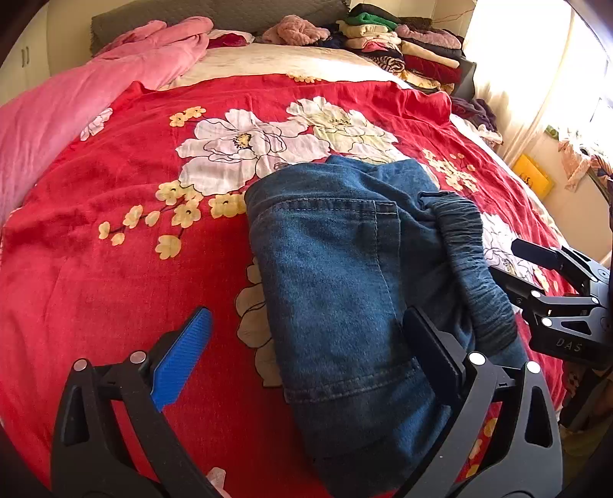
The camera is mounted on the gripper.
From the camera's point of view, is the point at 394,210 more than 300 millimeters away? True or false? false
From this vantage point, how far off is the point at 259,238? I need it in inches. 4.7 inches
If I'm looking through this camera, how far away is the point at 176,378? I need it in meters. 0.068 meters
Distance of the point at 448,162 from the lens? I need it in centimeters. 31.0 centimeters
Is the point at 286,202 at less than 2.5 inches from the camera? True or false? false
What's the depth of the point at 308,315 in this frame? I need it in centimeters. 9.6 centimeters
